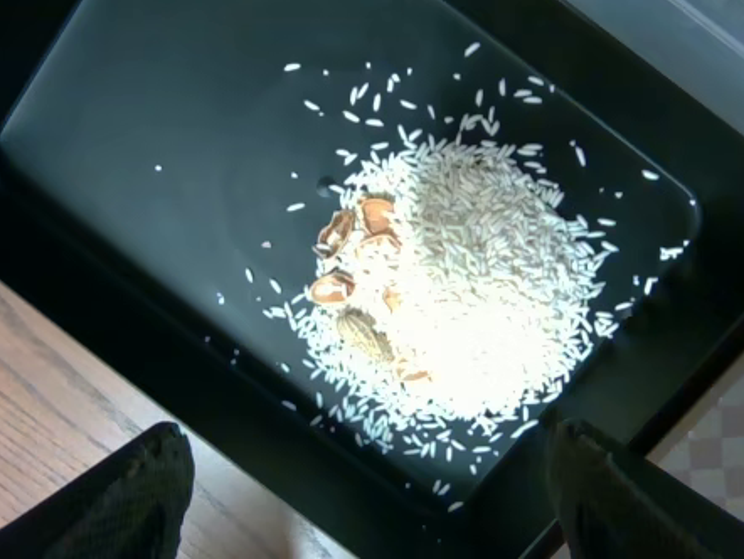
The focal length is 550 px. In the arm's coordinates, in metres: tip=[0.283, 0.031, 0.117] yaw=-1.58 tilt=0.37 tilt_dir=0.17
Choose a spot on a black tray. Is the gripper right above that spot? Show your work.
Black tray: at (17, 157)
Spot straight below the gripper: (382, 314)
Error right in the image ≈ -0.155 m
Error up in the image ≈ 0.063 m
Image right, in the arm's axes = (cos(yaw), sin(yaw)) = (cos(-1.58), sin(-1.58)) = (-0.009, -1.000)
Image up, in the arm's axes = (-sin(yaw), cos(yaw)) = (1.000, -0.009)
Move = error right * image right + error up * image up = -0.155 * (-0.009, -1.000) + 0.063 * (1.000, -0.009) = (0.064, 0.154) m
New position = tip + move = (0.283, 0.031) + (0.064, 0.154) = (0.347, 0.185) m
Length of the move = sqrt(0.064^2 + 0.154^2) = 0.167 m
Lined up (within 0.02 m)? 0.167 >= 0.02, so no
